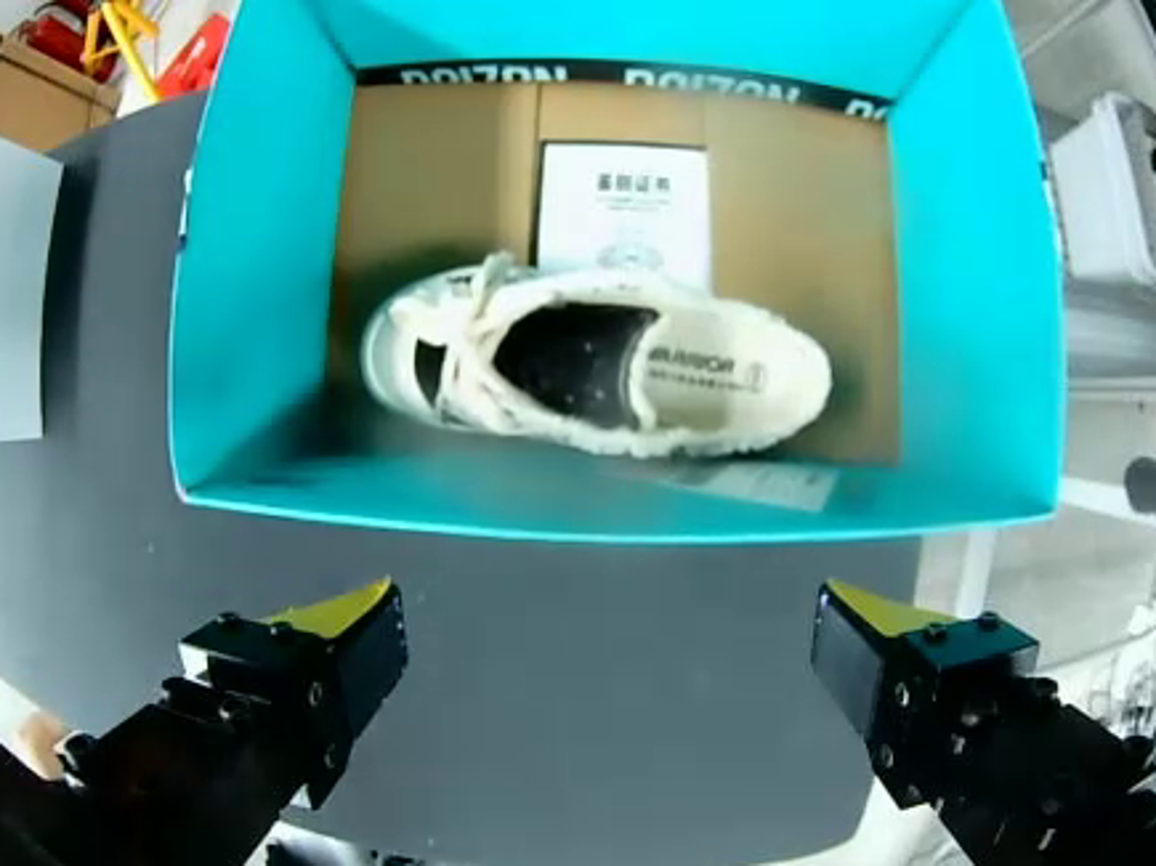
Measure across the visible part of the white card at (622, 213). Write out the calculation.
Physical span ~ 10.7 cm
Endpoints: (542, 210), (709, 218)
Span in pixels = sqrt((709 - 542)**2 + (218 - 210)**2) = 167 px
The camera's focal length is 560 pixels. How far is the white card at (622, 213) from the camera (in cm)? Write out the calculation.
Depth = focal length * physical span / span in pixels = 560 * 10.7 / 167 = 35.9 cm
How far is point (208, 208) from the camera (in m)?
0.202
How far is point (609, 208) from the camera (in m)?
0.346
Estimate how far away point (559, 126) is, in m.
0.343
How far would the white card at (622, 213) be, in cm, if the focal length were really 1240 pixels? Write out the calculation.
Depth = focal length * physical span / span in pixels = 1240 * 10.7 / 167 = 79.4 cm
